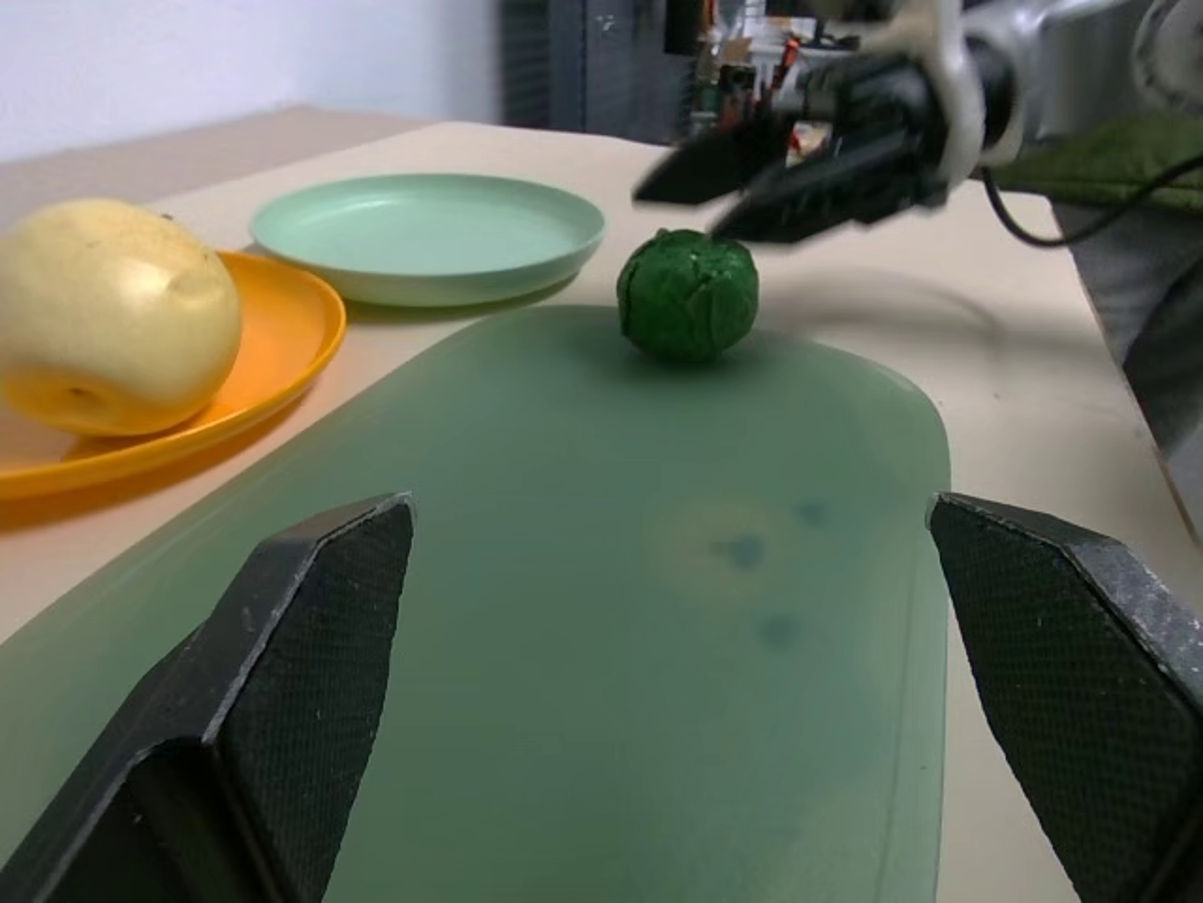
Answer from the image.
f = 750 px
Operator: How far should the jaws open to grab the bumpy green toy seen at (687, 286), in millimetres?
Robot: 53mm.
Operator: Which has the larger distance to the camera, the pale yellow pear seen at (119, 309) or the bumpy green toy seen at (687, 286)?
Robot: The bumpy green toy.
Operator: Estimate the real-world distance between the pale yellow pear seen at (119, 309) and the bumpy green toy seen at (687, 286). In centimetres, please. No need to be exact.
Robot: 18cm.
